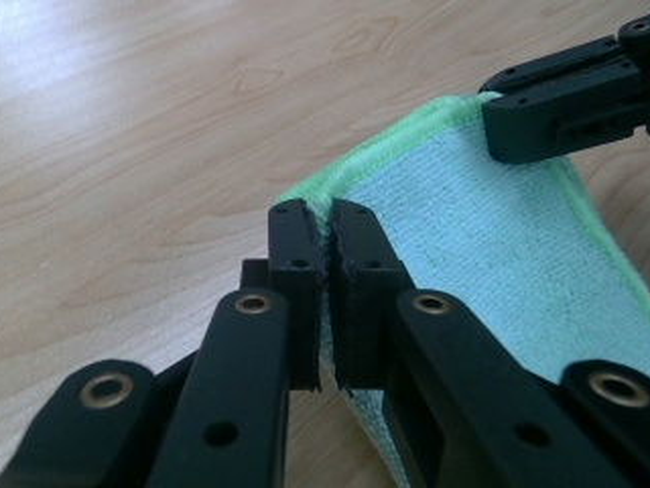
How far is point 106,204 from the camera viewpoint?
0.167 m

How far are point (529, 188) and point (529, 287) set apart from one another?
3.5cm

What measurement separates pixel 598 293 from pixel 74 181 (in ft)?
0.634

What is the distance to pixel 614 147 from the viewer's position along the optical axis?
25.8 cm

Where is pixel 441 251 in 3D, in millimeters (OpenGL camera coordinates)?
(34, -2, -133)

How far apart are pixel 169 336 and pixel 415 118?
10.7 cm

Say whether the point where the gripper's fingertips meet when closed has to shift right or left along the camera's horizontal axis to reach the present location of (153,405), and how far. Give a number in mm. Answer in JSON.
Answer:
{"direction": "left", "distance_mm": 24}

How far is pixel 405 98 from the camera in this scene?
0.241 meters

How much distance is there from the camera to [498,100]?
0.478ft

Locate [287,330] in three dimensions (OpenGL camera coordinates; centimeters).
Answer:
(-0.6, -1.4, -7.0)

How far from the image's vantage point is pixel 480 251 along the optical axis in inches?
5.44

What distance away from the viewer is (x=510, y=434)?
51 mm

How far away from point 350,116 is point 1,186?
0.518 ft

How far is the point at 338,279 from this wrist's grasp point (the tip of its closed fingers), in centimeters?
2.2

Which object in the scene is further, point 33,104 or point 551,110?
point 33,104

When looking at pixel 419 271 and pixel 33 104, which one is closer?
pixel 419 271

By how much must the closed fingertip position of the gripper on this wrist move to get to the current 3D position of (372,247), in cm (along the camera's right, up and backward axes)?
(0.9, 0.1, 2.5)

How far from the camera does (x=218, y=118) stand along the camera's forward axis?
0.669 feet

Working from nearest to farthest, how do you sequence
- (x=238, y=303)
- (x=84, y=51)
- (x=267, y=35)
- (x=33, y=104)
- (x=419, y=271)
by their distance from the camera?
1. (x=238, y=303)
2. (x=419, y=271)
3. (x=33, y=104)
4. (x=84, y=51)
5. (x=267, y=35)

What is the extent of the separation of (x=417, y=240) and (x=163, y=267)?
9.2cm

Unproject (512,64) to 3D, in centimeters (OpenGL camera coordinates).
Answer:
(11.5, 11.1, -28.2)

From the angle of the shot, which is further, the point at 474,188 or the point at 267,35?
the point at 267,35

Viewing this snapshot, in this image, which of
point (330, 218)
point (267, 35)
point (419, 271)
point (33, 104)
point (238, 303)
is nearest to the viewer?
point (238, 303)

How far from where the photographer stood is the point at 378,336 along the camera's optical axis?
83 mm

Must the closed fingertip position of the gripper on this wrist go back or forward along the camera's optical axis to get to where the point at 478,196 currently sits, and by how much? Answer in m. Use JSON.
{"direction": "forward", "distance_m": 0.031}

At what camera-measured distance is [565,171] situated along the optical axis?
160mm

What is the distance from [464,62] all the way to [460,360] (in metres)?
0.253
